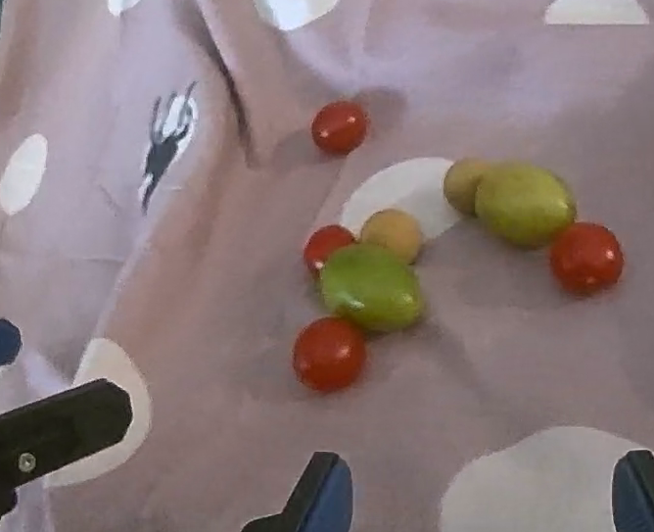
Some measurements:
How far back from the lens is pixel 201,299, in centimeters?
29.8cm

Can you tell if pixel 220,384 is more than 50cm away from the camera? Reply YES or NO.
NO

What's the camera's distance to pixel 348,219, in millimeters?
305mm

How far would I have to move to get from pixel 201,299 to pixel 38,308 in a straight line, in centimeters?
14.4cm

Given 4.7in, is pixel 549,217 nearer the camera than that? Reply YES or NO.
NO

